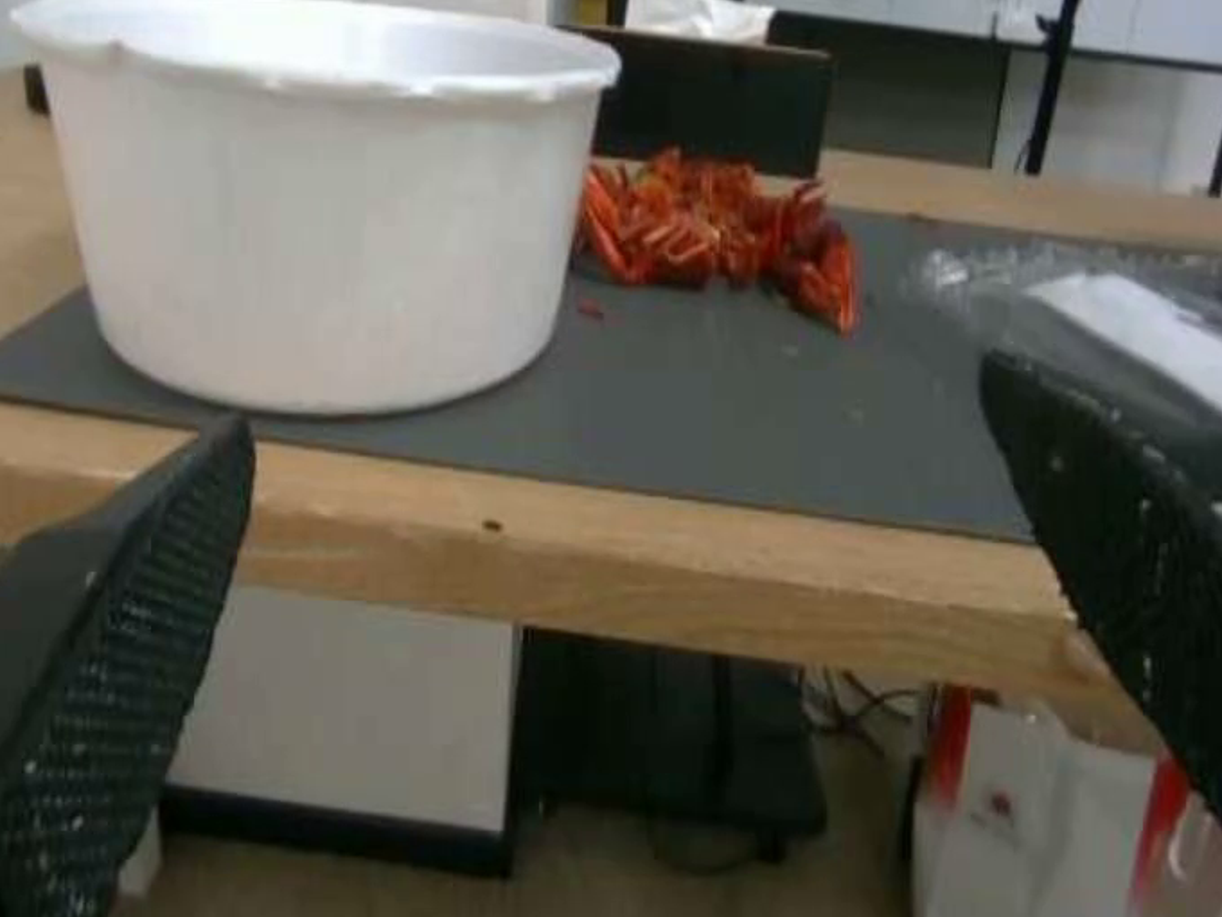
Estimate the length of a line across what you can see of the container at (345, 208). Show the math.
True size ≈ 17.7 cm
Edge pixels: (68, 194), (574, 220)
Size in the image = √((574 - 68)² + (220 - 194)²) = 507 px
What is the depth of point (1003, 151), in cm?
276.9
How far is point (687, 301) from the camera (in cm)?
43.6
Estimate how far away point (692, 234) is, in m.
0.444
